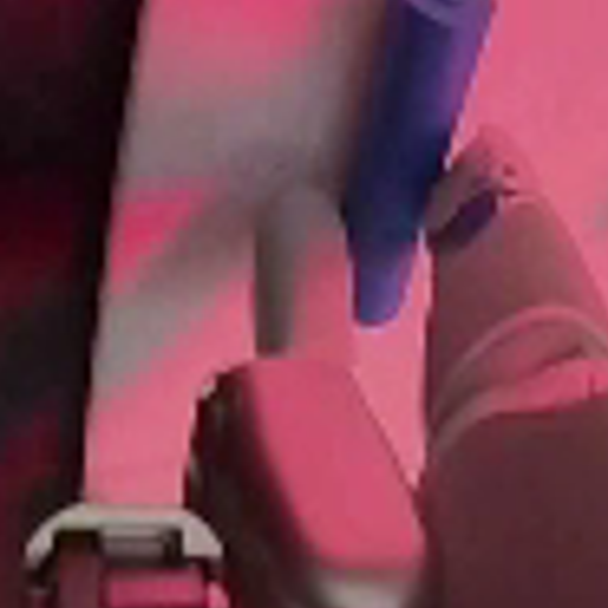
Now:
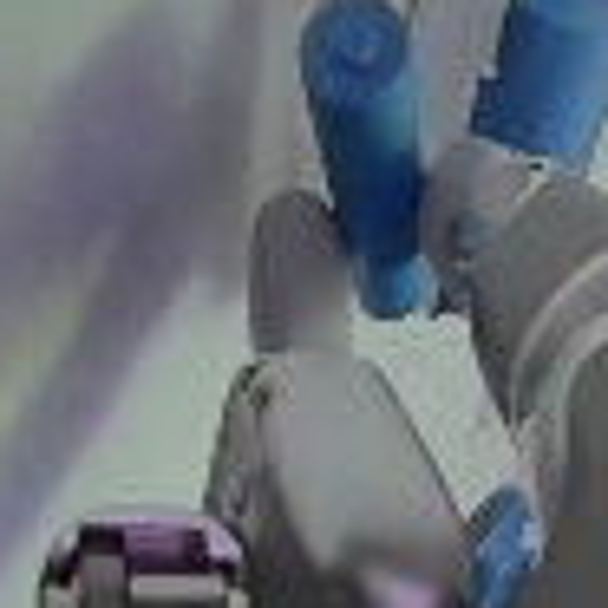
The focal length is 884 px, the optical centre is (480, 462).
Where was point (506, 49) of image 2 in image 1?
out of view
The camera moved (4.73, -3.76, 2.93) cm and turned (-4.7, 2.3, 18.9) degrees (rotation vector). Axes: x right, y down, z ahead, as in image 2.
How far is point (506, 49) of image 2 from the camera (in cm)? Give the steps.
In image 1: out of view, so can't triangulate
Estimated depth ≈ 14.5 cm
